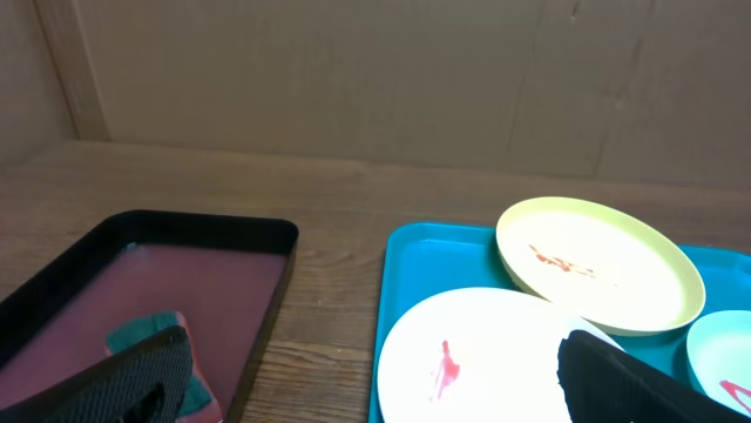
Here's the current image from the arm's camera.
- From fingertips to the white plate located at (x=491, y=330), what's the distance? Roughly is fine. Use a full sentence.
- The white plate located at (x=491, y=330) lies roughly 25 cm from the fingertips.
- From the tips of the fingers, how far is it to the tray located at (x=441, y=254)? Roughly is fine. Use a full sentence.
- The straight-line distance between the gripper tips and the tray located at (x=441, y=254) is 32 cm.
- hmm, the yellow-green plate located at (x=588, y=259)... left of my hand or right? Use a full sentence.
- To center on the yellow-green plate located at (x=588, y=259), the arm must translate right.
- Along the direction of approach, how far does the yellow-green plate located at (x=588, y=259) lie ahead of the tips? Roughly is fine. Use a full sentence.
- To be level with the yellow-green plate located at (x=588, y=259), the gripper must still advance 27 cm.
